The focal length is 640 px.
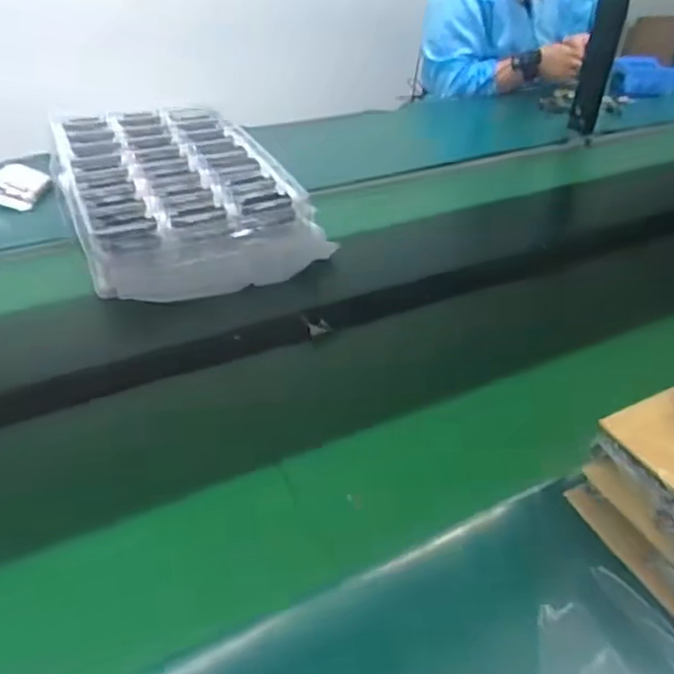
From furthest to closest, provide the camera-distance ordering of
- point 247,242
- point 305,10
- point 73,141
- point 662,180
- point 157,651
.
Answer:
1. point 305,10
2. point 662,180
3. point 73,141
4. point 247,242
5. point 157,651

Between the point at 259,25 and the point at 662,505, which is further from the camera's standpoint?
the point at 259,25

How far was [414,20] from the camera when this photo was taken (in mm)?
1685

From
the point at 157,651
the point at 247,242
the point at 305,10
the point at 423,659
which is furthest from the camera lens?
the point at 305,10

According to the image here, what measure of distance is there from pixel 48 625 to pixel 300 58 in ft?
5.375

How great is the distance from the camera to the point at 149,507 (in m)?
0.550

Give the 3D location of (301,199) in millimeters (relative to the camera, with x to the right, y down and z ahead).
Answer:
(-48, -188, 869)

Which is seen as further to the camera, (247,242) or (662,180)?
(662,180)

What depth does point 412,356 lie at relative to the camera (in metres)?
0.926

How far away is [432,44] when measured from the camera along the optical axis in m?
1.468

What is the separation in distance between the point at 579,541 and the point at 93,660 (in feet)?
1.340

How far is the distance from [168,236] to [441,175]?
590 mm

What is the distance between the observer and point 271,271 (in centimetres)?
84.7

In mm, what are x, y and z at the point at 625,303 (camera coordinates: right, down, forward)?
(526, -61, 1162)

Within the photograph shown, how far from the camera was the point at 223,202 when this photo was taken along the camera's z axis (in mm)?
848

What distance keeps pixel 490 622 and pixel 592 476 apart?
0.152m

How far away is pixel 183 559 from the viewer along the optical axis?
53.7 centimetres

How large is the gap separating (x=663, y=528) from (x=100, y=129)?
0.985 meters

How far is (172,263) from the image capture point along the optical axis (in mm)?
808

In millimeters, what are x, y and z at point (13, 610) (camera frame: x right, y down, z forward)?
(-261, 221, 513)

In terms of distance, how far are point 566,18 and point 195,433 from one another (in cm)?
145.9

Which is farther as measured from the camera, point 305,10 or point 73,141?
point 305,10

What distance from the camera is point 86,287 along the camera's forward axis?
82.7 centimetres
